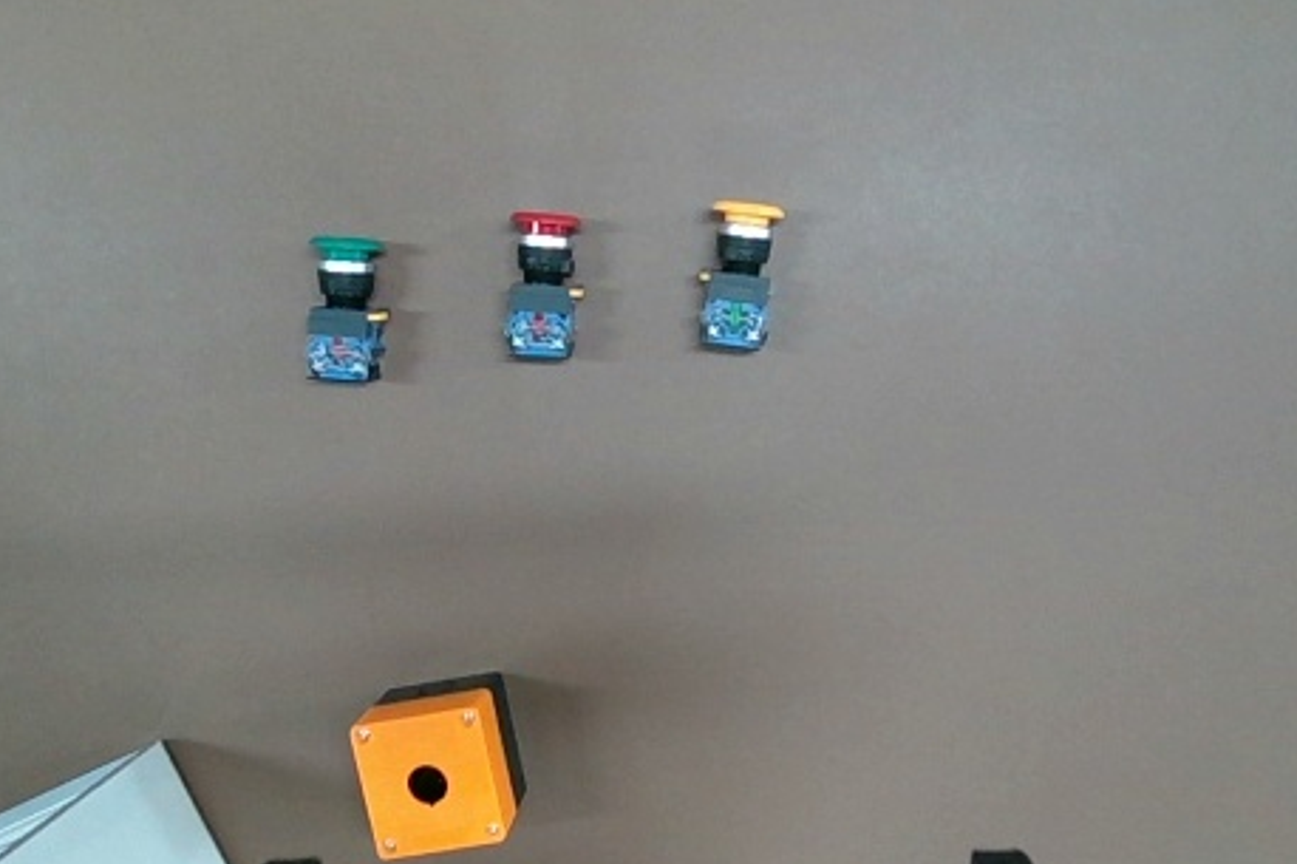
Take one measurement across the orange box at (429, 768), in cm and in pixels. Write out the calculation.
Physical size ~ 8.5 cm
Edge pixels: (360, 780), (517, 754)
Size in the image = sqrt((517 - 360)**2 + (780 - 754)**2) = 159 px
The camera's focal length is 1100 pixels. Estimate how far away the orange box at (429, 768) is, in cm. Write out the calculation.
Depth = focal length * physical size / size in the image = 1100 * 8.5 / 159 = 58.8 cm
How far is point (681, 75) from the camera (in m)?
0.599
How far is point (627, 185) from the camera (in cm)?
60.8
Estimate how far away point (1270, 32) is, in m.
0.589
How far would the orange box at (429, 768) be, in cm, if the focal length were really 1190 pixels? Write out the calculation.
Depth = focal length * physical size / size in the image = 1190 * 8.5 / 159 = 63.6 cm
